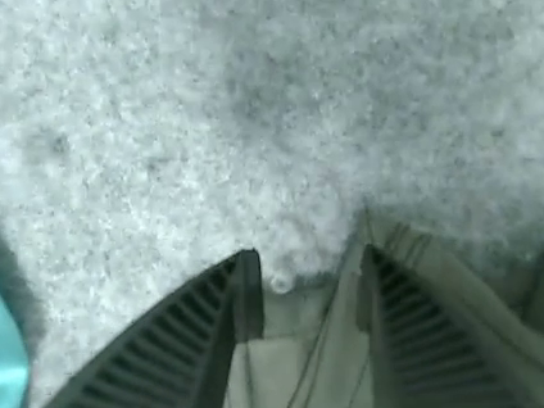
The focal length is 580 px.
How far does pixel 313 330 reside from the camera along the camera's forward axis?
0.165 m

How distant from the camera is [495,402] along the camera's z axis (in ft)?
0.283

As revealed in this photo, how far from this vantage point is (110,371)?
97mm

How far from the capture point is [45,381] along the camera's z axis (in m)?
0.211

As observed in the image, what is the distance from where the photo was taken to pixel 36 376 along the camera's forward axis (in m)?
0.210

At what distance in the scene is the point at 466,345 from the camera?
0.098 m

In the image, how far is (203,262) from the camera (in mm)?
189

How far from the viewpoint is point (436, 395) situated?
0.088m
